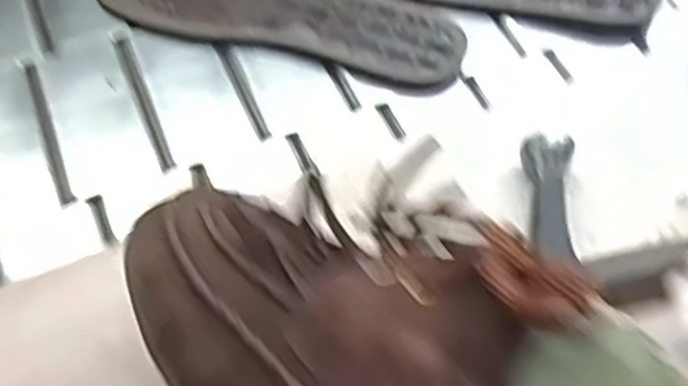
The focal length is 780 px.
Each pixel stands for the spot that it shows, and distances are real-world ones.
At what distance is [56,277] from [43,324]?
0.028 metres

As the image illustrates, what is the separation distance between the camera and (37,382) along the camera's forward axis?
1.119 feet

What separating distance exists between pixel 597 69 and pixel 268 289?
1.248 ft

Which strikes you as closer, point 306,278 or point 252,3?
point 306,278

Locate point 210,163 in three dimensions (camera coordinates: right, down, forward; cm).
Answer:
(-8.4, -1.8, 48.9)

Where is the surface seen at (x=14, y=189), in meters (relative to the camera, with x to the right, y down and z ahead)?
(-0.201, -0.002, 0.476)

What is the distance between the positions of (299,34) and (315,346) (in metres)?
0.354

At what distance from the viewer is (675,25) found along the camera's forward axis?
573 mm

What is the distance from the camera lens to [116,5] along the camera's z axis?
56.0 centimetres

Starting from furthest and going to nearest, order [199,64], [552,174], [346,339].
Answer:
[199,64] > [552,174] > [346,339]

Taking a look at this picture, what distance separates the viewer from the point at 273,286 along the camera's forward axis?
0.241 metres

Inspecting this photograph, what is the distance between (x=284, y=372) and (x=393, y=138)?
0.992ft

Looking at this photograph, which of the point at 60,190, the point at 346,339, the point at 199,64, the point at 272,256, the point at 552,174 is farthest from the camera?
the point at 199,64

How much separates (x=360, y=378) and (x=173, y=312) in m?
0.067

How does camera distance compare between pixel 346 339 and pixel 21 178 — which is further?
pixel 21 178

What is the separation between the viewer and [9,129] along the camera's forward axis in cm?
50.0

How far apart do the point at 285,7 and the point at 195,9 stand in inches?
2.49

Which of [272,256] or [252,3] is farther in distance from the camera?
[252,3]

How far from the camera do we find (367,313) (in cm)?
22.7

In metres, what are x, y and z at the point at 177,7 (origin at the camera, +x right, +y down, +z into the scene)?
(-0.118, -0.131, 0.557)

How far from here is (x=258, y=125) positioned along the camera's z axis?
1.672 ft

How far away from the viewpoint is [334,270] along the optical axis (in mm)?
245

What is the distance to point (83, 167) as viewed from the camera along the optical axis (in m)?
0.484
